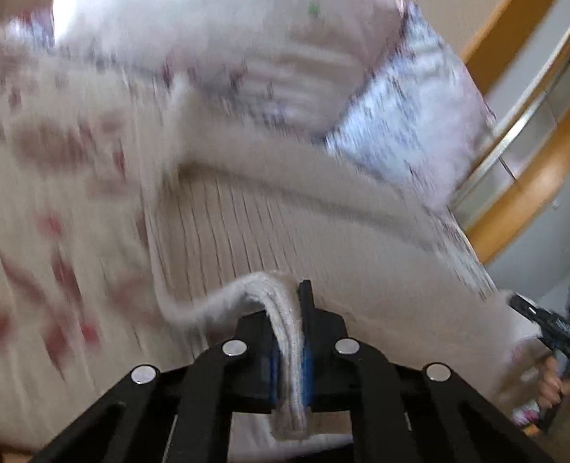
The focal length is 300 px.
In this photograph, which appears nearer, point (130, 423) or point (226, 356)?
point (130, 423)

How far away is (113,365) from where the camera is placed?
0.385ft

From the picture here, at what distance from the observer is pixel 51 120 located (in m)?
0.192

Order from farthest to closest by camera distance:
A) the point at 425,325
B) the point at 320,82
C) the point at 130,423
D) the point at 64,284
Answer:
the point at 320,82, the point at 425,325, the point at 64,284, the point at 130,423

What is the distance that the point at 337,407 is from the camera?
6.8cm

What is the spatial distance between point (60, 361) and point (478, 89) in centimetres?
92.0

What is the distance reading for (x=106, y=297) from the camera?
0.459 ft

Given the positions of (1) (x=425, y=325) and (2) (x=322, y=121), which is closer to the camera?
(1) (x=425, y=325)

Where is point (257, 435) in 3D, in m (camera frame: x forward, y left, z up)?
(0.124, 0.014, -0.104)

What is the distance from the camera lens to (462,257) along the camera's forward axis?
57.0cm

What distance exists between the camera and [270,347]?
0.084 meters

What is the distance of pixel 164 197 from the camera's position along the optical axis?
8.32 inches

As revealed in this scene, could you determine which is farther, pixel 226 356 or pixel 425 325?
pixel 425 325

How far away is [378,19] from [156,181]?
479 millimetres

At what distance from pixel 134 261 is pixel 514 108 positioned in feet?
3.779

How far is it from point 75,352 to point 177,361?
0.055 metres

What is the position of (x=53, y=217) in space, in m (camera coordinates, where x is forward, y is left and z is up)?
(0.146, 0.148, 0.007)

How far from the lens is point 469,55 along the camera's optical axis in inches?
22.40

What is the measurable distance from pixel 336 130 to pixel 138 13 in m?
0.404

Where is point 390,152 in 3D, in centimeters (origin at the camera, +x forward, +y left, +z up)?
(54.8, -20.9, 15.7)

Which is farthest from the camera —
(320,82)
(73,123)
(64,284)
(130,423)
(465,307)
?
(320,82)

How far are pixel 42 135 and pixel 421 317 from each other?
0.415m

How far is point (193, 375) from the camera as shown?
0.221ft
